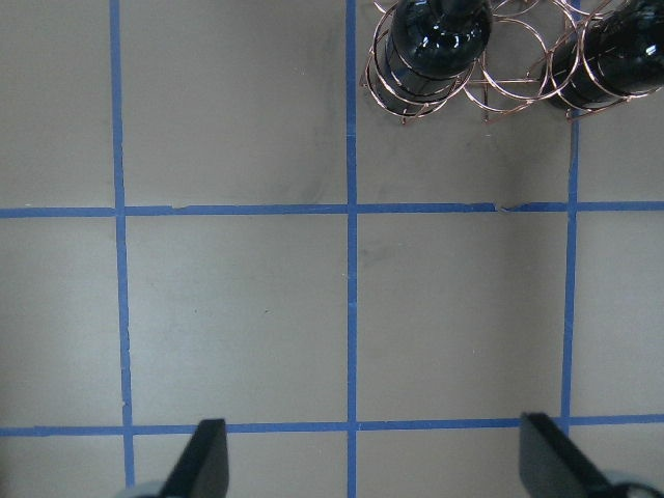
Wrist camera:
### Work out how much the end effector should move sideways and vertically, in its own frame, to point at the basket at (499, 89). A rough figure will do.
147 millimeters to the right; 184 millimeters up

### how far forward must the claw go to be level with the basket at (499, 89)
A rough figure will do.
About 322 millimeters

